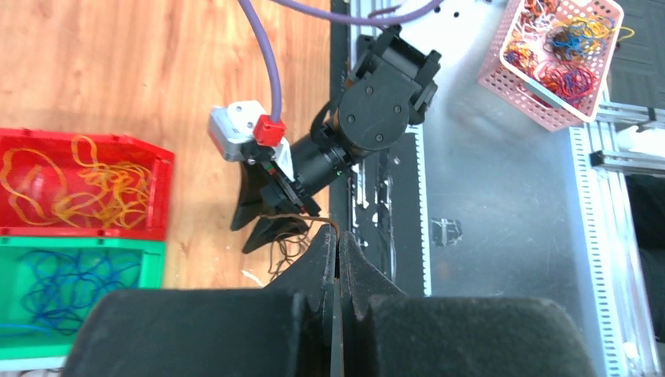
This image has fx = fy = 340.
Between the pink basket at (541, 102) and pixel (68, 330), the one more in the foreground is pixel (68, 330).
